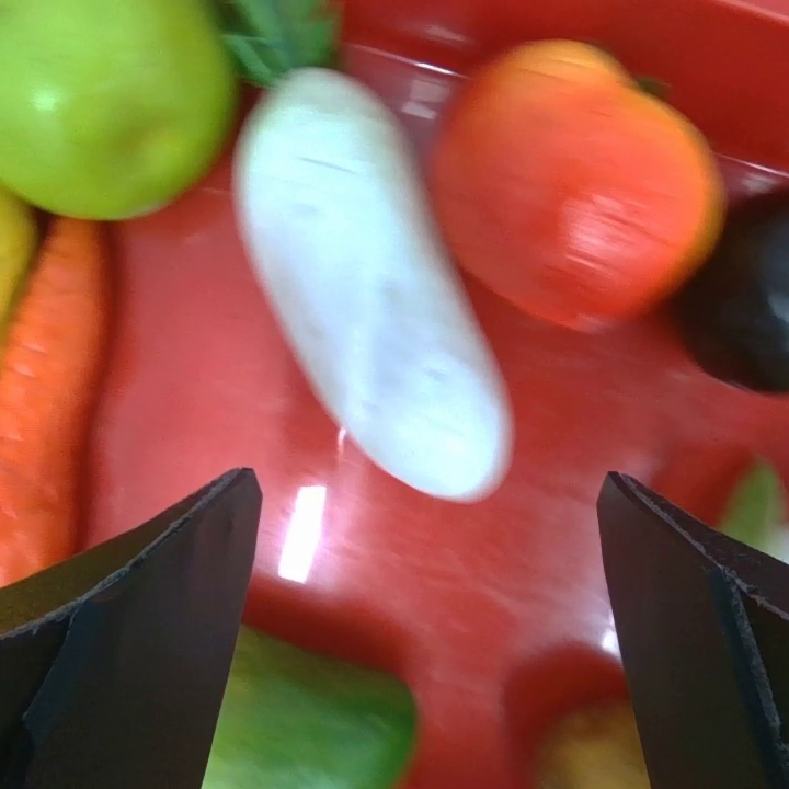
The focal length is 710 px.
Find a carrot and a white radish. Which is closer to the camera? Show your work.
Carrot: pixel (26, 403), depth: about 21.3 cm
White radish: pixel (373, 283), depth: about 19.0 cm
Depths: 19.0 < 21.3
Closer to the camera: white radish
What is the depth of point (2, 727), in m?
0.06
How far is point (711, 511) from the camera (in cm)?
25.5
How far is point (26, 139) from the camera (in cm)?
17.5
